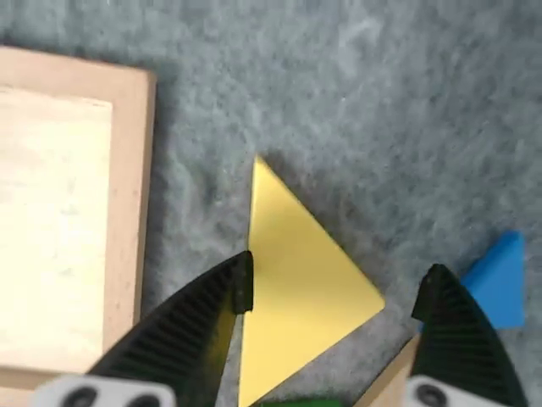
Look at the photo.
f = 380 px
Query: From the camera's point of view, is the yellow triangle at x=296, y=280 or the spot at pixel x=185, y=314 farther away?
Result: the yellow triangle at x=296, y=280
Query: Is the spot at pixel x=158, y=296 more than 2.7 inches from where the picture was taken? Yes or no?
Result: yes
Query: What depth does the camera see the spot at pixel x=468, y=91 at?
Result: 4.7 inches
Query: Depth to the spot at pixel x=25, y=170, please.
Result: 4.8 inches
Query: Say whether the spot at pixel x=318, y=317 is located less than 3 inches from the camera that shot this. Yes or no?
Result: no
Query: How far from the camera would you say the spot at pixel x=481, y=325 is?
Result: 3.5 inches
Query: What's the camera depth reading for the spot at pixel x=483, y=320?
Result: 3.6 inches
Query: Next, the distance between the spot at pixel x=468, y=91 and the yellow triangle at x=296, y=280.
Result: 3.2 inches
